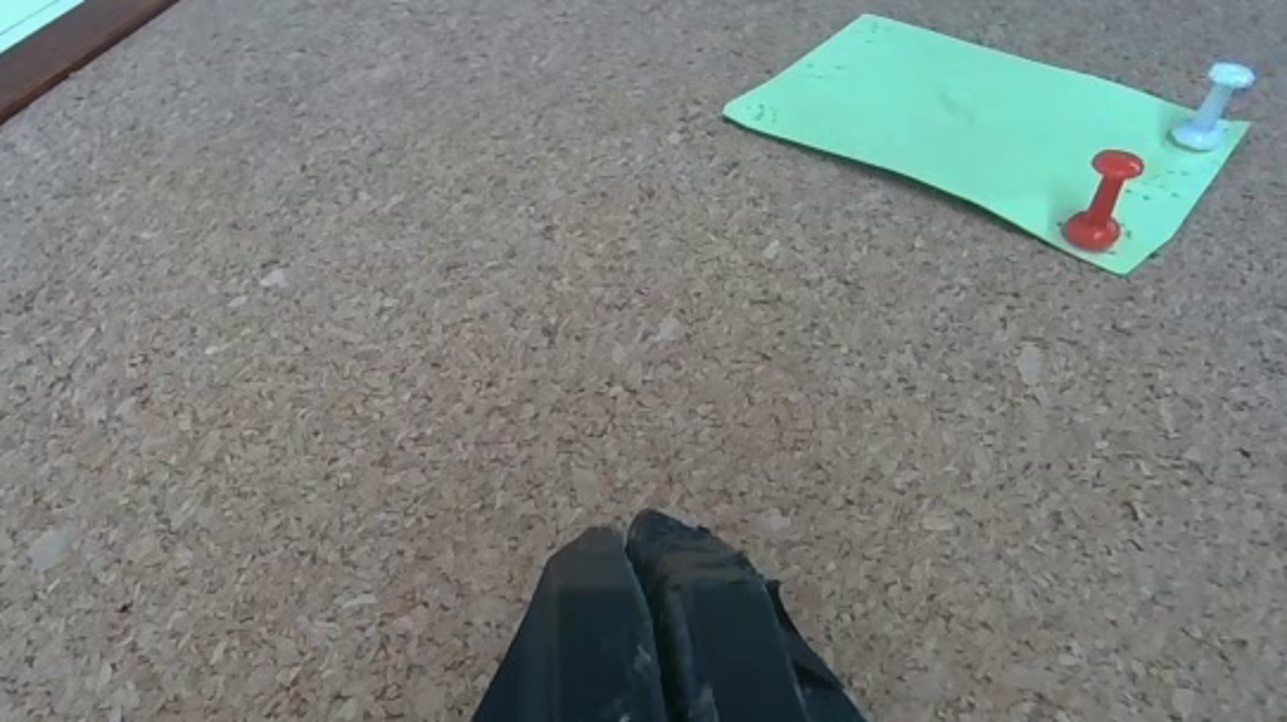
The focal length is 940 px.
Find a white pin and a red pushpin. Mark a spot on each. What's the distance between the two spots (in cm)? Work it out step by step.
White pin: pixel (1219, 100), depth ≈ 15.2 cm
Red pushpin: pixel (1100, 200), depth ≈ 13.8 cm
Offset in the image plane ≈ 3.5 cm
Depth offset = 15.2 − 13.8 = 1.4 cm
Distance = √(offset in the image plane² + depth offset²) = √(3.5² + 1.4²) = 3.8 cm
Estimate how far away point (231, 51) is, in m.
0.20
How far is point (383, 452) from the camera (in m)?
0.12
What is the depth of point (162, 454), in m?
0.12
